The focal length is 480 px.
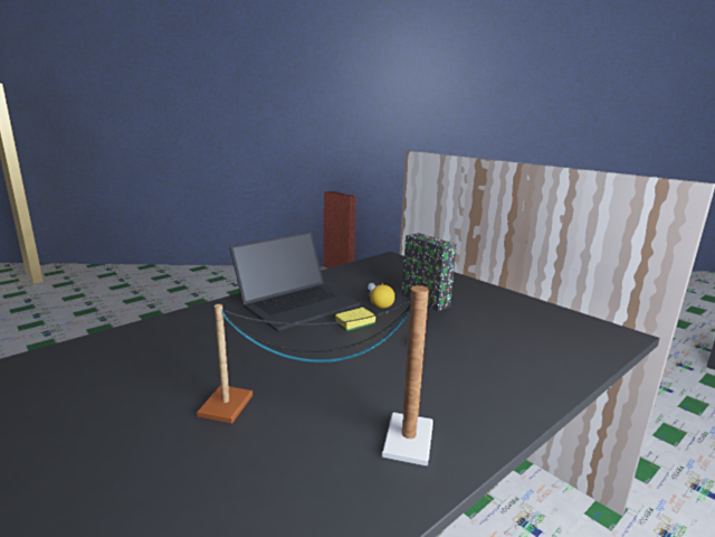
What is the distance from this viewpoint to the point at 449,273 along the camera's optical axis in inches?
60.76

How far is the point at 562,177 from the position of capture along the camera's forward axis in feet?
5.296

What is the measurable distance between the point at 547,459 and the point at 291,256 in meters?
1.249

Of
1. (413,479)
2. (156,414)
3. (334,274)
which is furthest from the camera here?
(334,274)

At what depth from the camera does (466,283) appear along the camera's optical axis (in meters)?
1.802

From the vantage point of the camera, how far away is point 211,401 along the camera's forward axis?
3.396ft

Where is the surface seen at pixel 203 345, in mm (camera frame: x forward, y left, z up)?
(1297, 427, -213)

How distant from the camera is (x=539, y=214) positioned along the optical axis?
1699 mm

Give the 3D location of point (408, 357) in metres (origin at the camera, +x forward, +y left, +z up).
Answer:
(0.896, -0.093, -0.165)

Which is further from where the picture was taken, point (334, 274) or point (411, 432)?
point (334, 274)

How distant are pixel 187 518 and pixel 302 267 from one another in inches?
39.78

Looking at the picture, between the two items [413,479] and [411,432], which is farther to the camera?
[411,432]

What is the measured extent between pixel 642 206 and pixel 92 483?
156.2 cm

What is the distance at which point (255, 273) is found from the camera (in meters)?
1.570

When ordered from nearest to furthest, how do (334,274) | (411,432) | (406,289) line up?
(411,432) < (406,289) < (334,274)

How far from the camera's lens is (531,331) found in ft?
4.743

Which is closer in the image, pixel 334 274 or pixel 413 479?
pixel 413 479

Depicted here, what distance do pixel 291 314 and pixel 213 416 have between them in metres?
0.517

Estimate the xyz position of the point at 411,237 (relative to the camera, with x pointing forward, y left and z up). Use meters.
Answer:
(1.588, -0.176, 0.100)

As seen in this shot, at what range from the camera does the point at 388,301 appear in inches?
60.47

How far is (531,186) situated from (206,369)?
123.1 centimetres

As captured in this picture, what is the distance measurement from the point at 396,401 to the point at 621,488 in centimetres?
110.6

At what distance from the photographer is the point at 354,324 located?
1.413 meters
